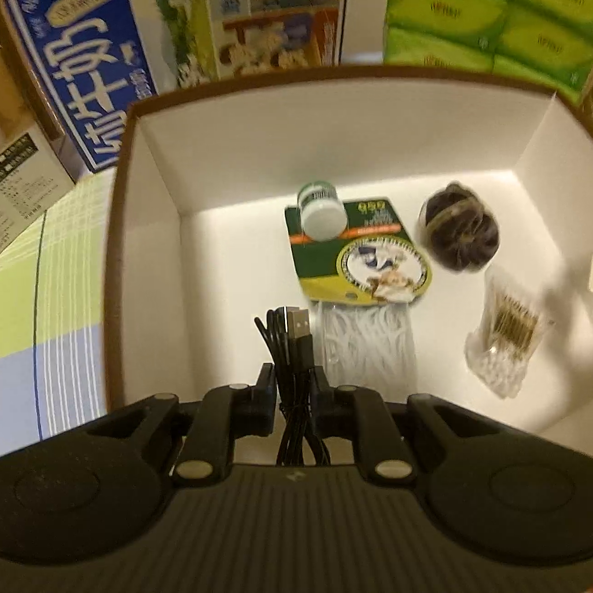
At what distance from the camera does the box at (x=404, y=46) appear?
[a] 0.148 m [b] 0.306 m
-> [b]
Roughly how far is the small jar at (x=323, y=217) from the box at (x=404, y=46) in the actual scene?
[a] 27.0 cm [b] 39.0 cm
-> [a]
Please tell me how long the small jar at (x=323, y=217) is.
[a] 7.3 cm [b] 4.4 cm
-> [b]
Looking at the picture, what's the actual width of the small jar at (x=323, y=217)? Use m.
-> 0.031 m
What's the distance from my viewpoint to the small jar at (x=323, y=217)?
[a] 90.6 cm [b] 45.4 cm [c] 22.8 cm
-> [c]
